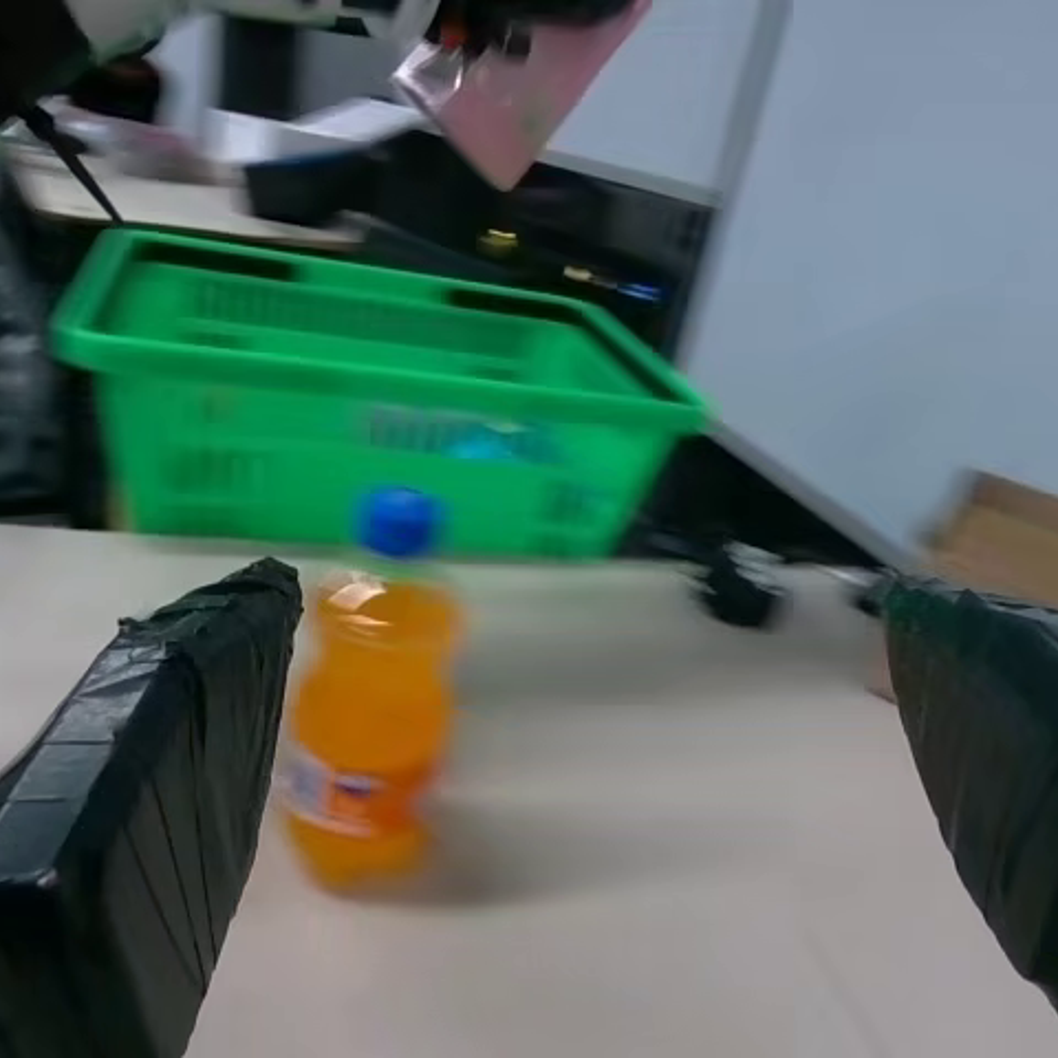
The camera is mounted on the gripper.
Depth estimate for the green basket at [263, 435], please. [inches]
Approximately 20.1in
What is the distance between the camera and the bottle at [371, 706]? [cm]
Approximately 28.5cm
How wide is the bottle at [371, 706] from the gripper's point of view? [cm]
Approximately 5.0cm
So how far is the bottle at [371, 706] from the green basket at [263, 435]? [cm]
Approximately 27.1cm
